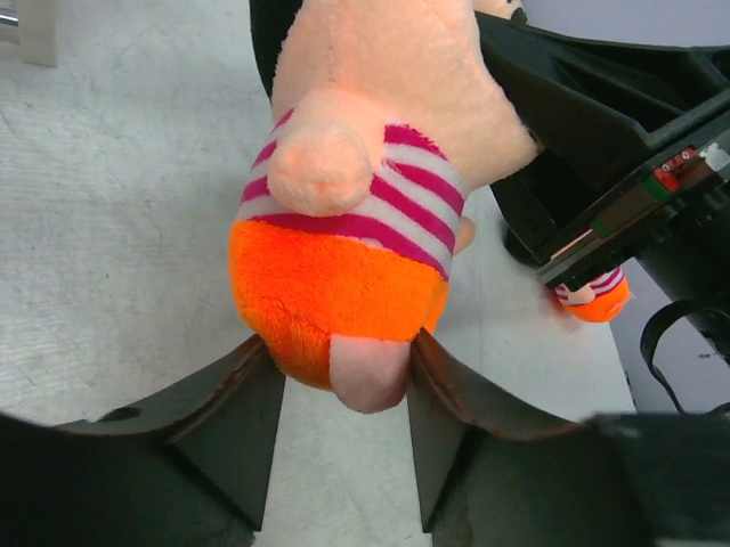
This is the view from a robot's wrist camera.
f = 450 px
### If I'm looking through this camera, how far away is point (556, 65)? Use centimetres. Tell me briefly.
The camera is 14.9cm from point (556, 65).

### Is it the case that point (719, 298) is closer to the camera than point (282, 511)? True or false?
True

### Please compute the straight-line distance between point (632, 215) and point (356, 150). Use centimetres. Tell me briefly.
Approximately 8.7cm.

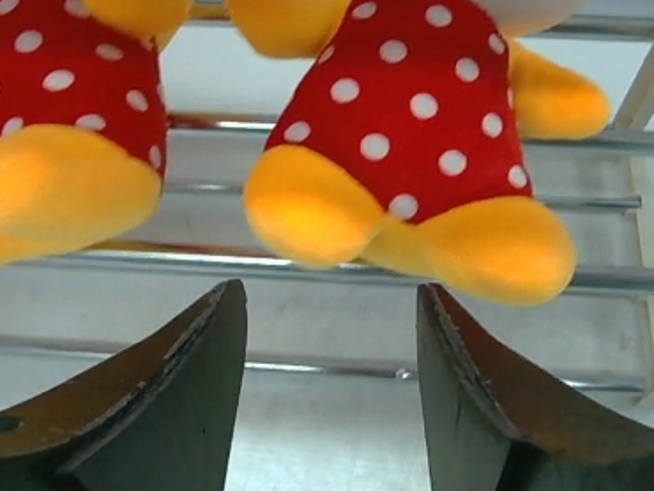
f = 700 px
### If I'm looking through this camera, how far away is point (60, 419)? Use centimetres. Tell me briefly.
The camera is 7.9cm from point (60, 419).

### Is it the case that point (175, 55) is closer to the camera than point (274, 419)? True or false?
False

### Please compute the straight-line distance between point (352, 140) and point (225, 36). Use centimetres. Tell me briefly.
Approximately 36.5cm.

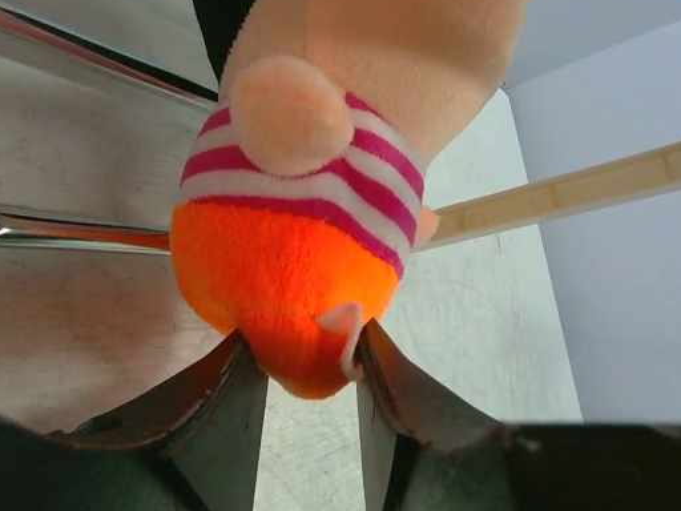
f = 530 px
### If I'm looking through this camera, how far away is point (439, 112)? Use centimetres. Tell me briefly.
The camera is 13.0cm from point (439, 112).

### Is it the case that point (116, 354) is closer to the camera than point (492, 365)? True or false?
True

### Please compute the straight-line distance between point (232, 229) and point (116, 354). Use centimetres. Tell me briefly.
Approximately 8.2cm.

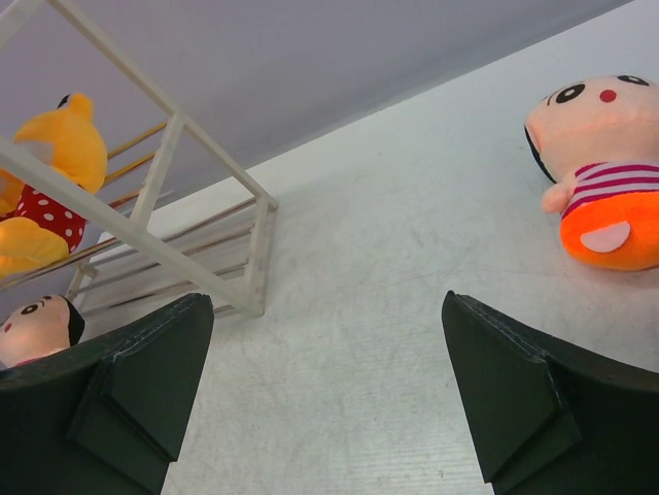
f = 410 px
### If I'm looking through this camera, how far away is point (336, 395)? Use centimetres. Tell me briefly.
The camera is 39.5cm from point (336, 395).

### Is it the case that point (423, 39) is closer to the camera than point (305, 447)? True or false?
False

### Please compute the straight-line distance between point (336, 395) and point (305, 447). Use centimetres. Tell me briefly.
Approximately 5.5cm.

